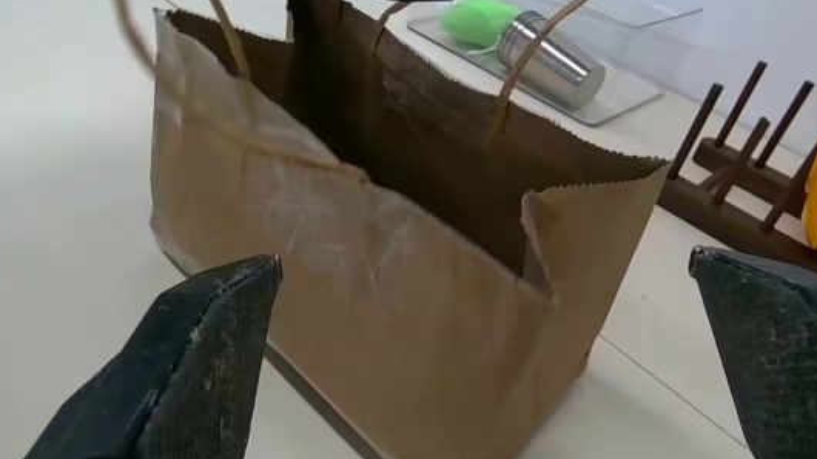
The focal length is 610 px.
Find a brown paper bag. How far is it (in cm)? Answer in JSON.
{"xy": [457, 267], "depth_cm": 18.1}
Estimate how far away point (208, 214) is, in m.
0.25
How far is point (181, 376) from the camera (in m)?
0.07
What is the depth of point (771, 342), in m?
0.08
